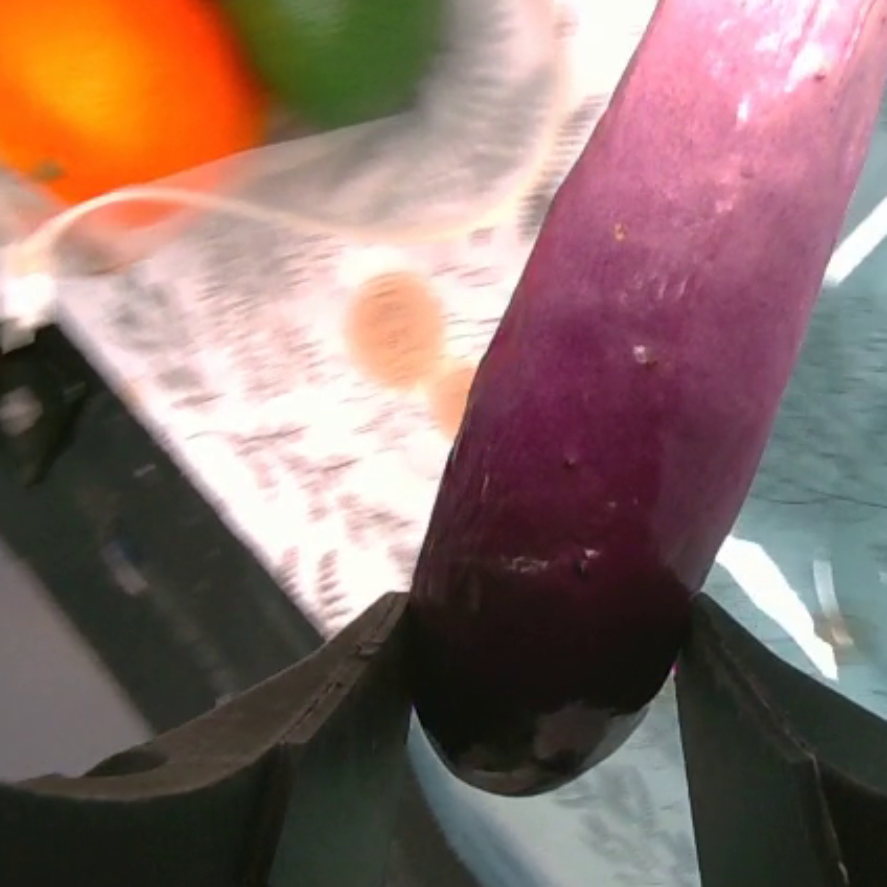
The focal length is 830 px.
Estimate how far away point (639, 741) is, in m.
0.285
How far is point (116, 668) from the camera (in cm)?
39.2
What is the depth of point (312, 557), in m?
0.330
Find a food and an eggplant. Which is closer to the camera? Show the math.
Food: at (342, 55), depth ≈ 22.6 cm
Eggplant: at (630, 379), depth ≈ 10.6 cm
Depths: 10.6 < 22.6
Answer: eggplant
